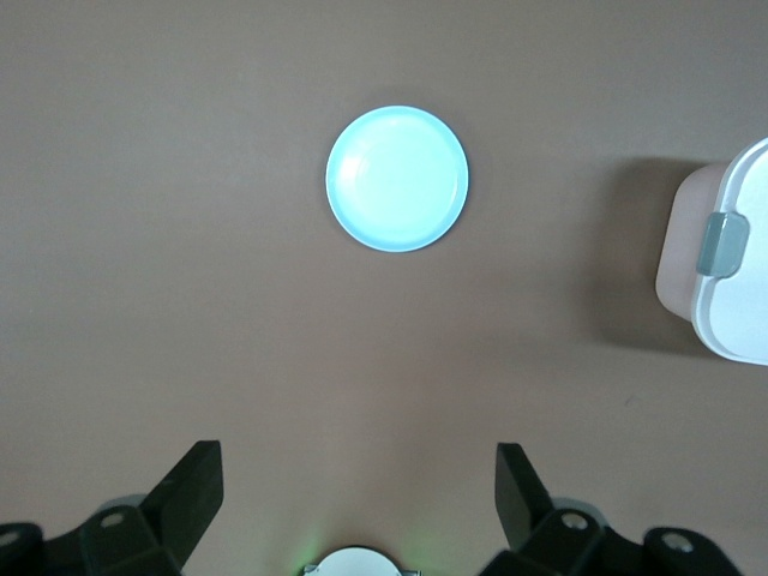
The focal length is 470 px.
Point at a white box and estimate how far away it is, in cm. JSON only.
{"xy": [729, 270], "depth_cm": 47.1}
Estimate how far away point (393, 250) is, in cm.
62.3
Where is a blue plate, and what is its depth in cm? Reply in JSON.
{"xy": [396, 179], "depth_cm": 61.8}
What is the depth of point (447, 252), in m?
0.638
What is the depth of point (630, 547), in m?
0.103
